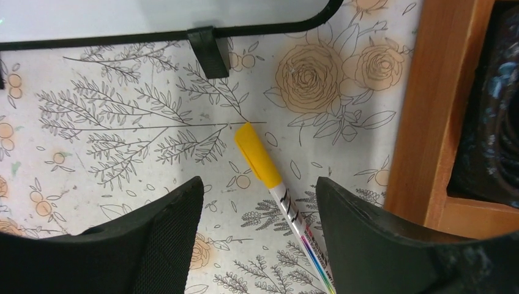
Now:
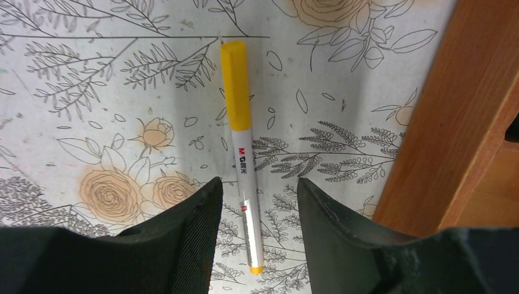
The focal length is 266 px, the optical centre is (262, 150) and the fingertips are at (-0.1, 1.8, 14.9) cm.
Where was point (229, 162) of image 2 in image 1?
[238, 222]
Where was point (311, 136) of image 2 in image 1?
[306, 197]
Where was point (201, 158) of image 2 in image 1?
[215, 219]
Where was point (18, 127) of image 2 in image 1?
[72, 197]
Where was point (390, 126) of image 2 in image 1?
[371, 187]
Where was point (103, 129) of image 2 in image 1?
[137, 196]
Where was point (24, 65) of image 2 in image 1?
[85, 150]
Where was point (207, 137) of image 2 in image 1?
[219, 201]
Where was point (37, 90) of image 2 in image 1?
[90, 168]
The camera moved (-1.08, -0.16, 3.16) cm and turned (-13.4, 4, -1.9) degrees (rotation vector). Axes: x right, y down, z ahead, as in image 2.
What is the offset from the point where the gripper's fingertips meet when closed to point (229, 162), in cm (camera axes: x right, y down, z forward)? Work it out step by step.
Same point in image 1: (238, 222)
Lens distortion: small
With the camera's turn undone = (238, 222) rotated by (13.4, -4, 1.9) degrees = (219, 157)
Shift in x = 219 - 229 = -10 px
Pixels from centre = 219 - 262 = -43 px
Depth = (focal length · move right - pixels from centre · move ahead) / shift = (266 · (-1.08) - (-43) · 3.16) / (-10) = (-287.28 - (-135.88)) / (-10) = -151.4 / (-10) = 15.1 cm
Right of the camera = (x - centre x) · depth / focal length = (229 - 262) · 15.1 / 266 = -1.9 cm
Down from the camera = (y - centre y) · depth / focal length = (162 - 150) · 15.1 / 266 = 0.7 cm
Offset = (right, down, depth) - fingertips = (-1.9, 0.7, 15.1) - (-0.1, 1.8, 14.9) = (-1.8, -1.1, 0.2) cm
Between the fingers? maybe
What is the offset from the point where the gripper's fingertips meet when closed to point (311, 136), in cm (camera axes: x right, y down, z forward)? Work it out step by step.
Same point in image 1: (306, 197)
Lens distortion: small
With the camera's turn undone = (306, 197) rotated by (13.4, -4, 1.9) degrees = (286, 135)
Shift in x = 286 - 311 = -25 px
Pixels from centre = 286 - 262 = 24 px
Depth = (focal length · move right - pixels from centre · move ahead) / shift = (266 · (-1.08) - 24 · 3.16) / (-25) = (-287.28 - 75.84) / (-25) = -363.12 / (-25) = 14.5 cm
Right of the camera = (x - centre x) · depth / focal length = (311 - 262) · 14.5 / 266 = 2.7 cm
Down from the camera = (y - centre y) · depth / focal length = (136 - 150) · 14.5 / 266 = -0.8 cm
Offset = (right, down, depth) - fingertips = (2.7, -0.8, 14.5) - (-0.1, 1.8, 14.9) = (2.8, -2.6, -0.4) cm
Between the fingers? no
